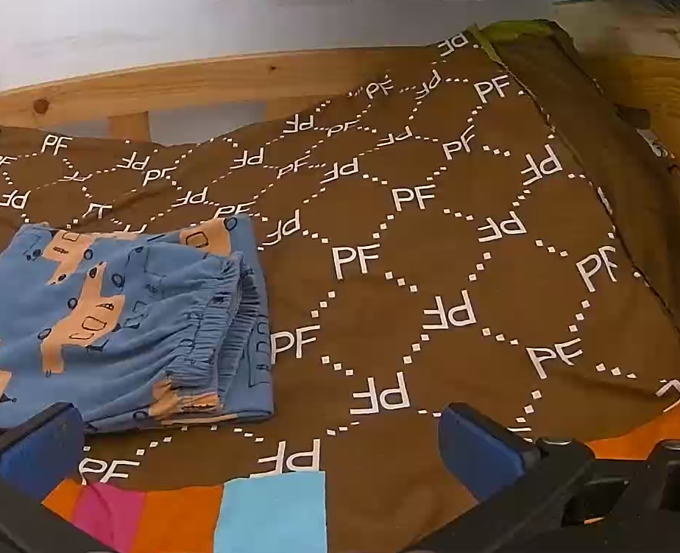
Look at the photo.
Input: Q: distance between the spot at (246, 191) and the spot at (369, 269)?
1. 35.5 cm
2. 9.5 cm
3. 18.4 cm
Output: 3
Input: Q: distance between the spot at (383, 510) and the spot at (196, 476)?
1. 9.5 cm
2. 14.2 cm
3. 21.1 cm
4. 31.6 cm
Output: 1
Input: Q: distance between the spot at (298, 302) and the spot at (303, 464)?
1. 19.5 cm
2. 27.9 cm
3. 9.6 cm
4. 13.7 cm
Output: 4
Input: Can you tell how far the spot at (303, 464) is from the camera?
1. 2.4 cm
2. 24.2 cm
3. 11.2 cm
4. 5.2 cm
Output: 2
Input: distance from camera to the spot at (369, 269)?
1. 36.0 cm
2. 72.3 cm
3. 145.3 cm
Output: 1
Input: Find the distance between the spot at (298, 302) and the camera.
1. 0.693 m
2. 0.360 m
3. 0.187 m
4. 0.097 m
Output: 2
